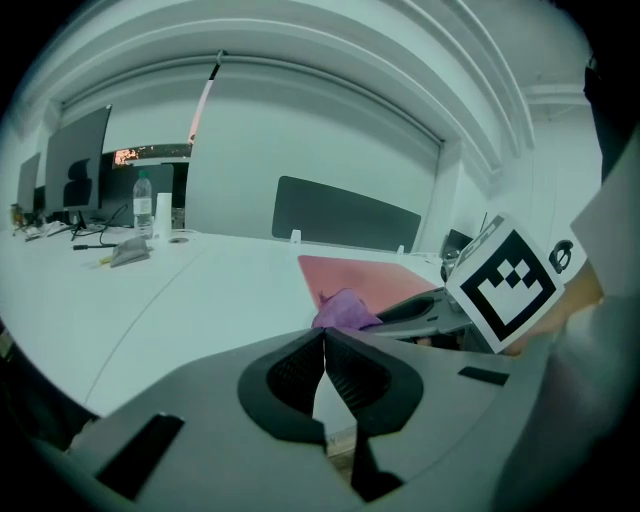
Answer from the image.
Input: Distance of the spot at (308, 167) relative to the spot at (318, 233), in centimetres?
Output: Estimated: 42.5 cm.
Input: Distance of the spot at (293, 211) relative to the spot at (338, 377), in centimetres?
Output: Estimated: 54.6 cm.
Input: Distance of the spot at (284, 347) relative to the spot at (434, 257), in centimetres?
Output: Estimated: 115.1 cm.
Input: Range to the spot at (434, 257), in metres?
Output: Roughly 0.903 m from the viewpoint.
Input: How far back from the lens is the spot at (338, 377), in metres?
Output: The spot at (338, 377) sits about 0.085 m away.
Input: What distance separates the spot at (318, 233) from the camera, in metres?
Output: 0.620 m, roughly.
